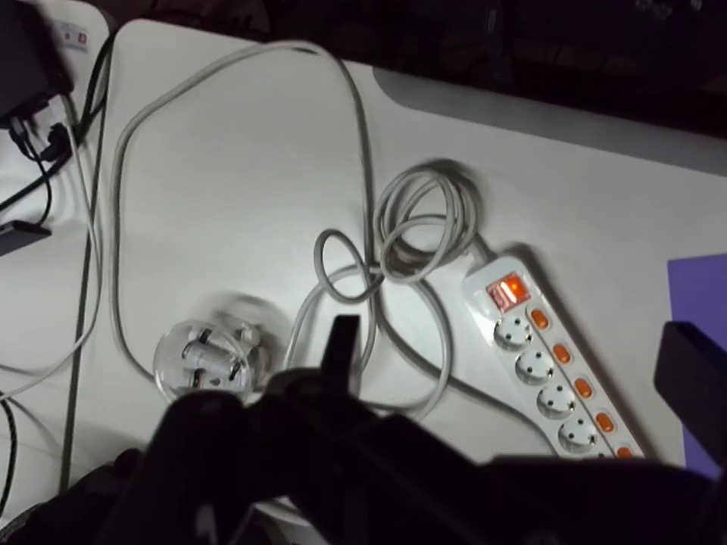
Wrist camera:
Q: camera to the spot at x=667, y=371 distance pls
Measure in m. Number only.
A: 0.150
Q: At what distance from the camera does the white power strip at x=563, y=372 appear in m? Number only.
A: 0.551
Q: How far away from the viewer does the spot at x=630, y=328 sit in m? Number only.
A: 0.558
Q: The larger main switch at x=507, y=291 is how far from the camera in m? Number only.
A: 0.551
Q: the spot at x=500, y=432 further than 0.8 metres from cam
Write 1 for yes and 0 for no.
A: 0
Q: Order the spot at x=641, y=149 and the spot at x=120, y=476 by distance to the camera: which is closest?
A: spot at x=641, y=149
